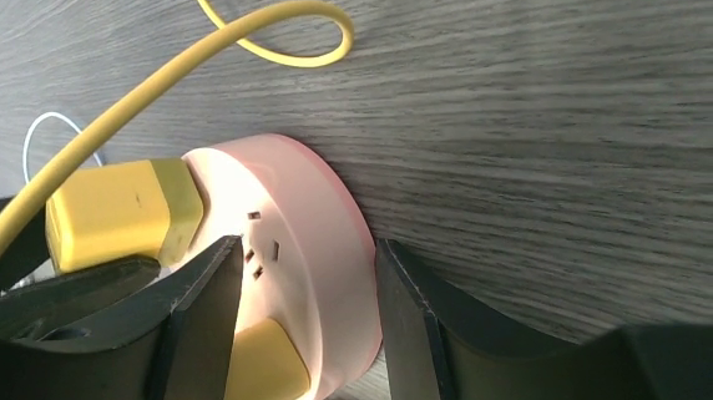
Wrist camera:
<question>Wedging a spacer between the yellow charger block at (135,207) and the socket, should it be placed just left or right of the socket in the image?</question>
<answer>left</answer>
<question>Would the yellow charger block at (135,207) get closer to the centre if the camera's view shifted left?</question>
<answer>yes</answer>
